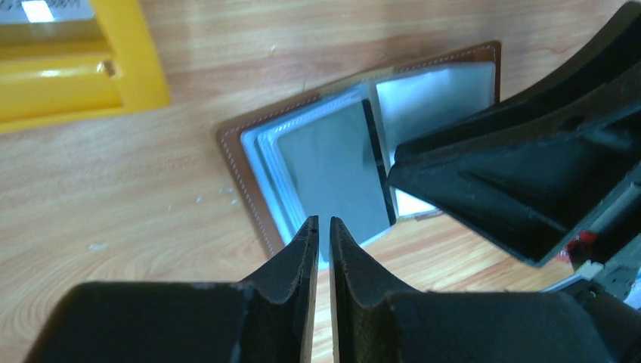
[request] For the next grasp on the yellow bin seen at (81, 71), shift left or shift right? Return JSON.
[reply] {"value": "left"}
